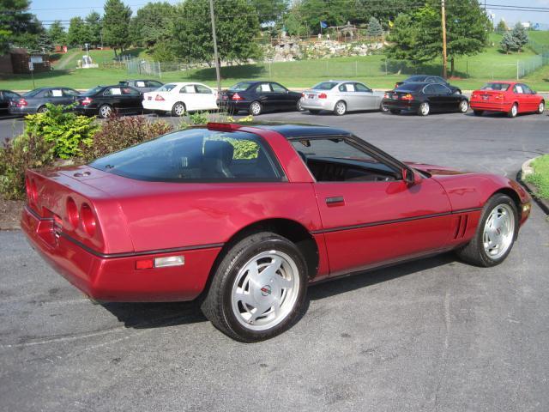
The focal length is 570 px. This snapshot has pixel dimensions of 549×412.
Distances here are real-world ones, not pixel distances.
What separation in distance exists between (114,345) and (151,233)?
36.5 inches

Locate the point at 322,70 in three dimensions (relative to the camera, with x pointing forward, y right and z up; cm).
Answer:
(6212, 515, 1462)

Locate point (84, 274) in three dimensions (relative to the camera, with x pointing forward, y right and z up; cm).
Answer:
(341, -113, -40)

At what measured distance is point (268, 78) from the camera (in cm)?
5784

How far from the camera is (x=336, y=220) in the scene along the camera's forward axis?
4188 millimetres

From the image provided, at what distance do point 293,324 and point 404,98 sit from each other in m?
22.1

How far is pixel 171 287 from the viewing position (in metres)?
3.55

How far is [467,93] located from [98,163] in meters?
38.0

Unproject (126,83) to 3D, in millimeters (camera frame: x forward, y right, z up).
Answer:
(29938, -7718, 6376)

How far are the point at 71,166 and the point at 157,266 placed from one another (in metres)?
1.54

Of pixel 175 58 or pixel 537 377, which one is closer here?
pixel 537 377

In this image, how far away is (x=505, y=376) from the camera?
346cm

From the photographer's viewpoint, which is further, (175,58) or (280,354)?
(175,58)

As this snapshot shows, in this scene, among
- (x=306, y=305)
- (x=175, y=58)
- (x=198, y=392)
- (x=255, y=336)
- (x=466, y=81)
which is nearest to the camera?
(x=198, y=392)

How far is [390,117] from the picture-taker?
2447 cm

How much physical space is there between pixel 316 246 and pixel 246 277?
60 centimetres

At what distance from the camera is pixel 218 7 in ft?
201

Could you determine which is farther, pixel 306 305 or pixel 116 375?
pixel 306 305

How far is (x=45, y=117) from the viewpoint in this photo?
31.7ft

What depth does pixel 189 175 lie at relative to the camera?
3.90 meters

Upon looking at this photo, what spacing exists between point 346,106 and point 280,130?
73.3 feet

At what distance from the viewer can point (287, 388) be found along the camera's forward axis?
3.30m

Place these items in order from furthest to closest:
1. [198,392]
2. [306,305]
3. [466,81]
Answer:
[466,81] > [306,305] > [198,392]
